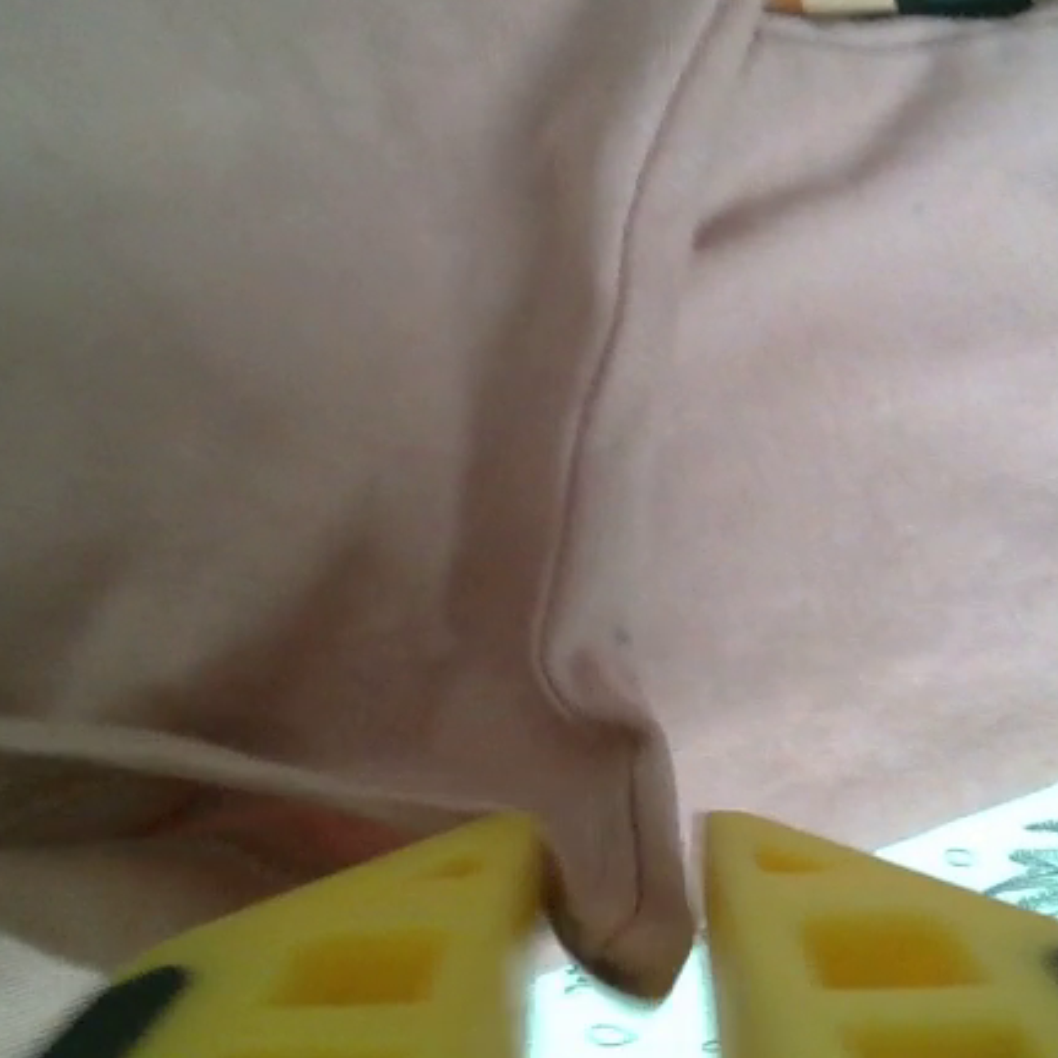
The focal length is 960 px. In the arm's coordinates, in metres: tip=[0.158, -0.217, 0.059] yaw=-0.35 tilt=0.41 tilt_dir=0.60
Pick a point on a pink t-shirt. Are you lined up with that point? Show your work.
Pink t-shirt: pixel (619, 872)
Spot straight below the gripper: (558, 742)
Offset right in the picture ≈ 0.005 m
Offset up in the picture ≈ -0.012 m
Picture right, in the arm's axes = (cos(yaw), sin(yaw)) = (cos(-0.35), sin(-0.35)) = (0.939, -0.343)
Picture up, in the arm's axes = (-sin(yaw), cos(yaw)) = (0.343, 0.939)
Move = offset right × picture right + offset up × picture up = 0.005 × (0.939, -0.343) + (-0.012) × (0.343, 0.939) = (0.001, -0.013) m
Goal = tip + move = (0.158, -0.217) + (0.001, -0.013) = (0.159, -0.230) m
Distance to move = √(0.001² + (-0.013)²) = 0.013 m
Lined up (within 0.02 m)? 0.013 < 0.02, so yes
